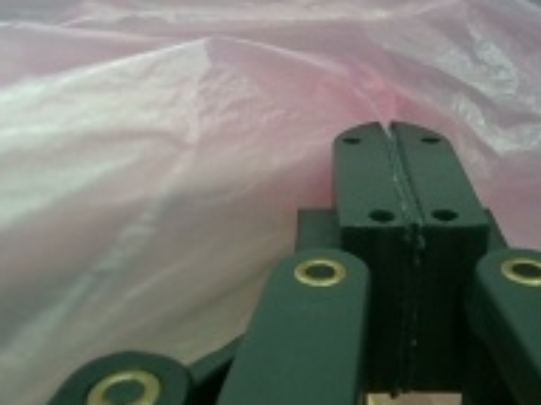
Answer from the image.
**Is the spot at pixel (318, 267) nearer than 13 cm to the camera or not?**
Yep

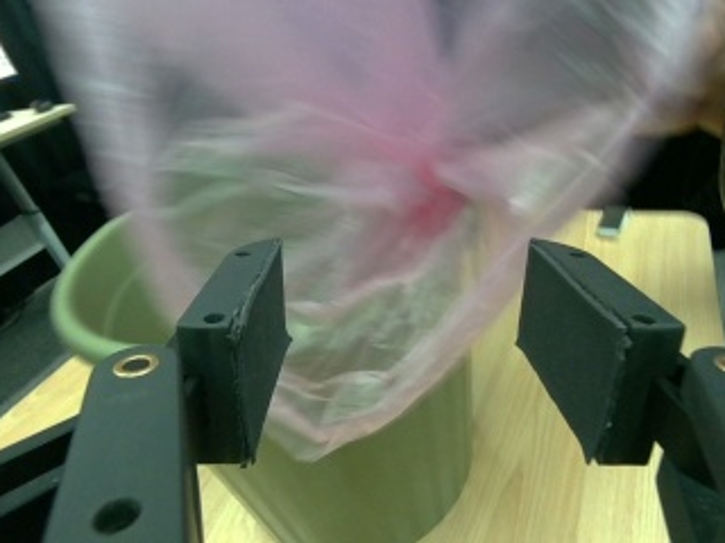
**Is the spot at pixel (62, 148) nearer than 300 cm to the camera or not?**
Yep

